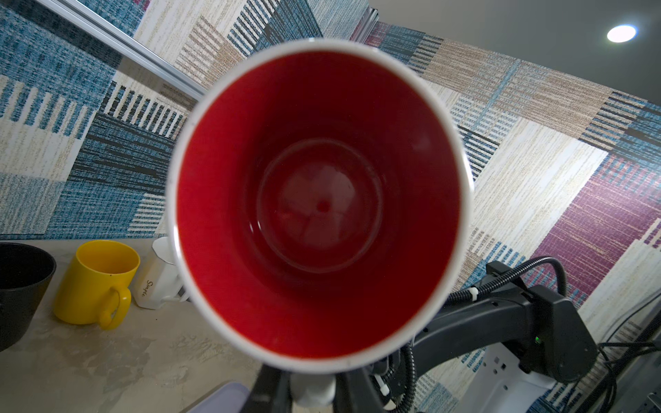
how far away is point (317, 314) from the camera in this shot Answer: 86 mm.
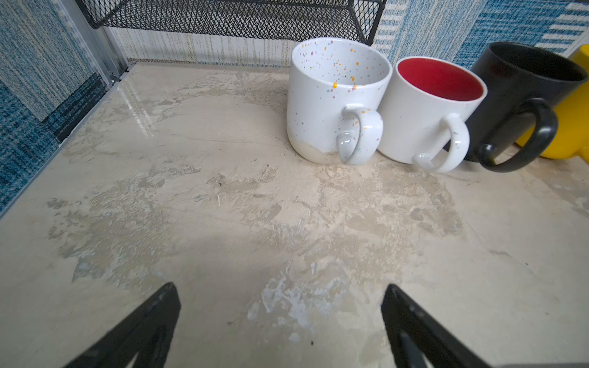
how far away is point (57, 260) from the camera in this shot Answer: 162 mm.
